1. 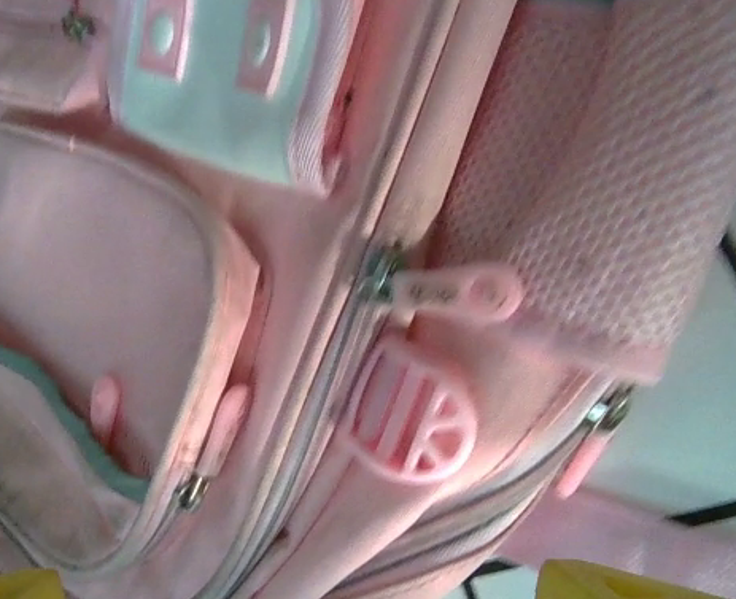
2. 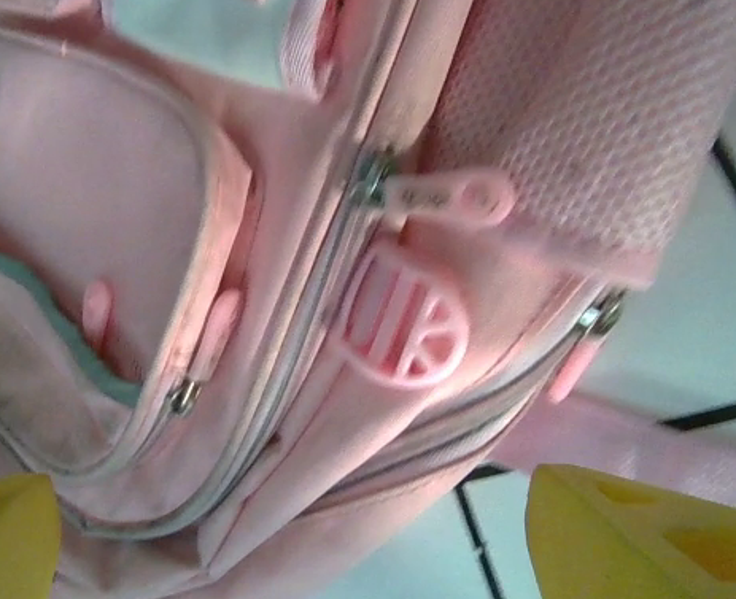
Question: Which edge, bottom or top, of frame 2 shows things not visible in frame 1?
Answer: bottom

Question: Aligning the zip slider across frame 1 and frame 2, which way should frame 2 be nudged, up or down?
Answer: down

